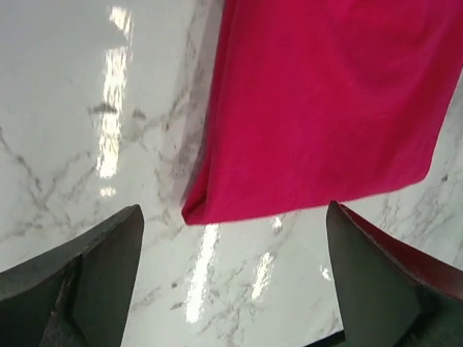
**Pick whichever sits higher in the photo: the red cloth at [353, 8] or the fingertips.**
In the photo, the red cloth at [353, 8] appears higher than the fingertips.

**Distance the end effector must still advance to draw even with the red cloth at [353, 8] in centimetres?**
Approx. 15.6 cm.

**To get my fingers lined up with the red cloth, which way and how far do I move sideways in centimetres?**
About 7.6 cm right, I think.

